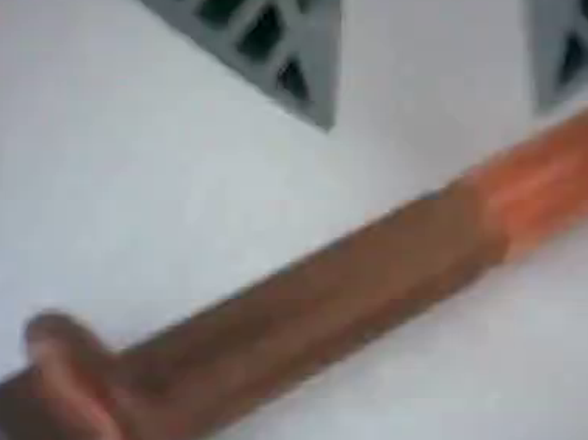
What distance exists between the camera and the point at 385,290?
0.456ft

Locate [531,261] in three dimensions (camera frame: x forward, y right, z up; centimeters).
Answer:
(16.2, 5.4, -0.9)

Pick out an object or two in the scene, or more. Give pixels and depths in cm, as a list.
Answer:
- bolt (306, 327): 13.8 cm

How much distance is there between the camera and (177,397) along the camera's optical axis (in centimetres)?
13.5

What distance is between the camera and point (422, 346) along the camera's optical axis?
172mm

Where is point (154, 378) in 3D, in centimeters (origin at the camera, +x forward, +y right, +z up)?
(13.6, -2.7, -3.1)

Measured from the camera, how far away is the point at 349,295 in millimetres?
139

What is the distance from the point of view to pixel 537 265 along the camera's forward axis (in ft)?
0.531

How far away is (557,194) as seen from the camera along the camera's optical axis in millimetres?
138

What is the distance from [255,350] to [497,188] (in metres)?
0.057

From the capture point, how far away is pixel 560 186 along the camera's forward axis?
13.8 centimetres

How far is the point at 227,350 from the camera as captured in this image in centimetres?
13.7
